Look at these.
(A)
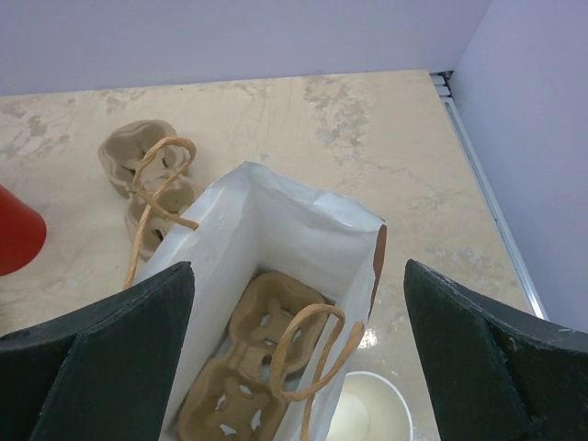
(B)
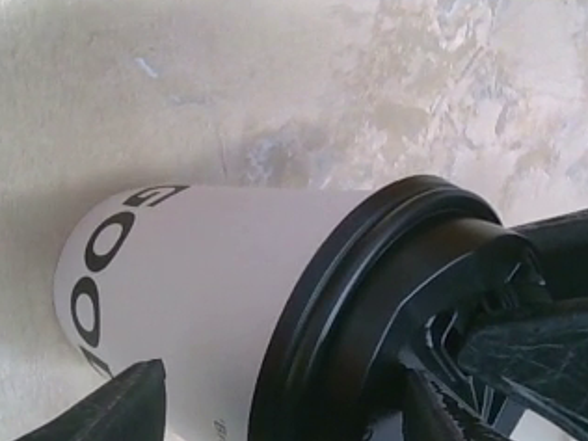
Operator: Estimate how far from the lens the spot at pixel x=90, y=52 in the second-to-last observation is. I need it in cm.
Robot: About 57.4 centimetres
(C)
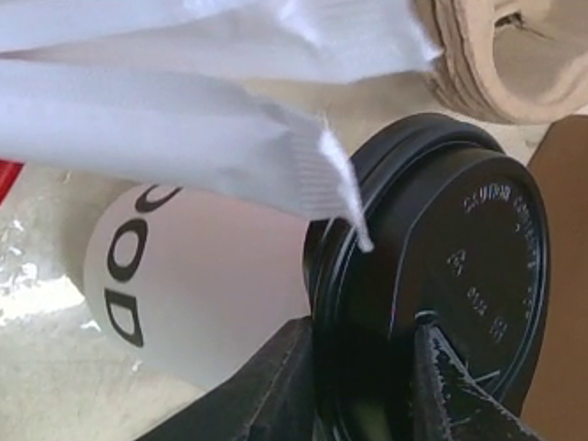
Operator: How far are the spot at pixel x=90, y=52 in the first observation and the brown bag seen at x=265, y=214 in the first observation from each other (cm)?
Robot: About 48.0 centimetres
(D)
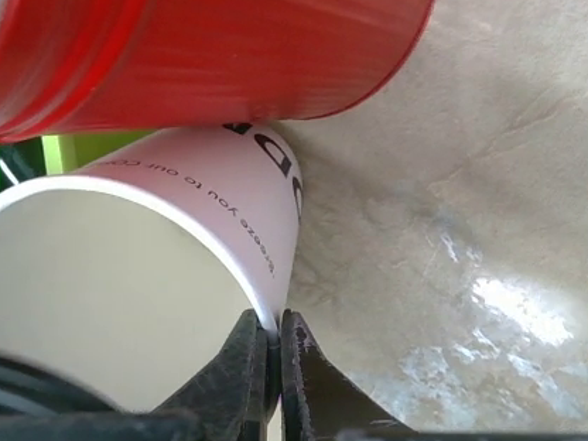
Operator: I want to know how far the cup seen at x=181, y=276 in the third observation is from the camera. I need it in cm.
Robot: About 18.5 centimetres
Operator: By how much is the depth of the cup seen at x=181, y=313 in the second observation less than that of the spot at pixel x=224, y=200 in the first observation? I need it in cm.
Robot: 10.2 centimetres
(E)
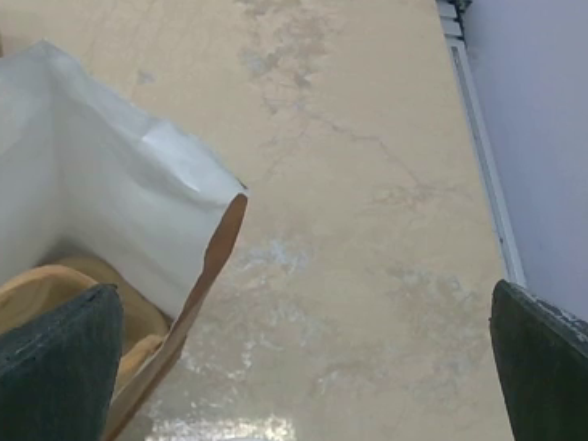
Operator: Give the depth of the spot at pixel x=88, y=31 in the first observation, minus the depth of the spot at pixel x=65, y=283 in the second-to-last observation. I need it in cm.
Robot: 37.9 centimetres
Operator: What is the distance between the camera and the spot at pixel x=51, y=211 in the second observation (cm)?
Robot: About 21.5 centimetres
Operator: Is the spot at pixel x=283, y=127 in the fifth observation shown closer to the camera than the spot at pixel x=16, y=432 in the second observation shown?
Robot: No
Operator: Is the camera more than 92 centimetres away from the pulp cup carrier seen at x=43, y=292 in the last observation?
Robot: No
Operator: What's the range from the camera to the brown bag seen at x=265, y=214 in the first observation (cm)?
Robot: About 32.3 centimetres
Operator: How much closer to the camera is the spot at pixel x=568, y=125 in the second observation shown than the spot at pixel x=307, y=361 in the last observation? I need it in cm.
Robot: 6.9 centimetres
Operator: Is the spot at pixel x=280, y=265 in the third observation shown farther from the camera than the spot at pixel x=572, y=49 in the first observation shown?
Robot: No
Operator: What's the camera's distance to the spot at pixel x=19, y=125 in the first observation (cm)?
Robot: About 58.9 centimetres
